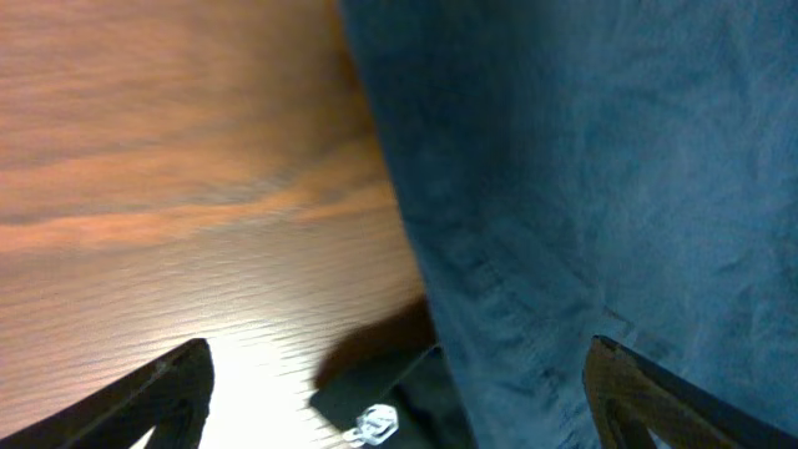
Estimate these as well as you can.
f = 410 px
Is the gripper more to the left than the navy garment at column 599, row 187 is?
yes
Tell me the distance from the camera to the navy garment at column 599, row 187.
7.6 inches
